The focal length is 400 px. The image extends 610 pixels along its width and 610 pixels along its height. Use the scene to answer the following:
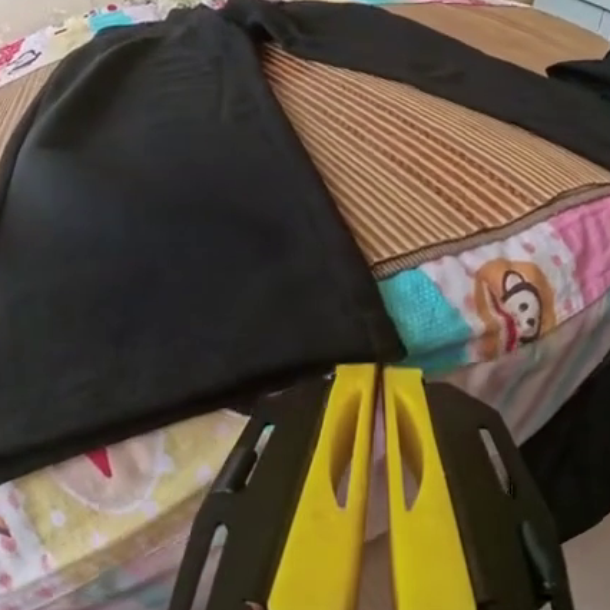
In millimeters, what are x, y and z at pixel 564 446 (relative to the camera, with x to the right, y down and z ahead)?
(356, 186, 452)

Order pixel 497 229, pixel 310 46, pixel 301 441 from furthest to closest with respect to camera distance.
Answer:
1. pixel 310 46
2. pixel 497 229
3. pixel 301 441

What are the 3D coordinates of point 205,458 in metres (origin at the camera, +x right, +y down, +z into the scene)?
(-0.048, 0.069, 0.176)

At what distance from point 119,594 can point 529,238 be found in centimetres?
33.3

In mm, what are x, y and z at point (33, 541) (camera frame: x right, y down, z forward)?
(-139, 105, 151)

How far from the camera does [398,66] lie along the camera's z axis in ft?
1.545

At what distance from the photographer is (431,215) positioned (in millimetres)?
257

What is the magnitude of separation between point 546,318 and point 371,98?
0.972ft

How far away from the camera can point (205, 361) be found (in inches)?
7.30

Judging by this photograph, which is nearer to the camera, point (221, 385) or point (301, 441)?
point (301, 441)

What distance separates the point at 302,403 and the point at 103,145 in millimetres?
354

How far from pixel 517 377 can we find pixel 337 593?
0.776 ft

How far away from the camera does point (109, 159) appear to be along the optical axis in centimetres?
32.5

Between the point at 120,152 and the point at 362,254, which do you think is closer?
the point at 362,254

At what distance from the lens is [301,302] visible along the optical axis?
0.205 meters

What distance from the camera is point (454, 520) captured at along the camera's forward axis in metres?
0.067

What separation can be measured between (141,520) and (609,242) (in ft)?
1.203

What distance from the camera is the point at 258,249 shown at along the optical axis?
0.232 metres

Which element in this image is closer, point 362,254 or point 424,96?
point 362,254

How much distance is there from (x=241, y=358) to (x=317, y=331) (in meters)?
0.038

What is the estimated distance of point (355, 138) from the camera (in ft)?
1.119

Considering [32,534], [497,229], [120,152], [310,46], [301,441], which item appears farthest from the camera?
[310,46]

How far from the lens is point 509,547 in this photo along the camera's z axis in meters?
0.059
